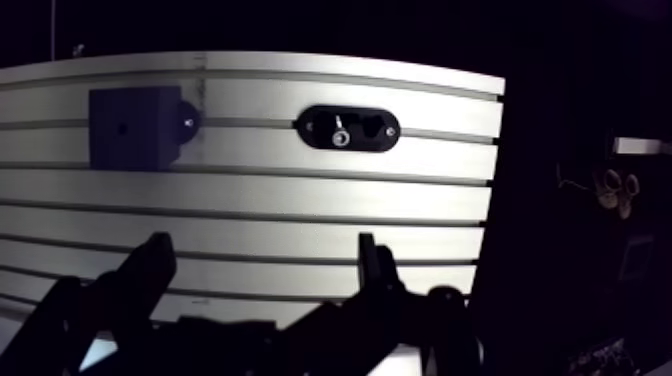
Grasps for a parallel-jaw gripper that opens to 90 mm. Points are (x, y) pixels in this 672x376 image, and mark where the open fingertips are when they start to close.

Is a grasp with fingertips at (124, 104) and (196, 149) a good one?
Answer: No

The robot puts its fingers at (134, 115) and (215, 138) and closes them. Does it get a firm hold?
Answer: No

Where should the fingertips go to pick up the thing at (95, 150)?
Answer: [[156, 80], [163, 171]]

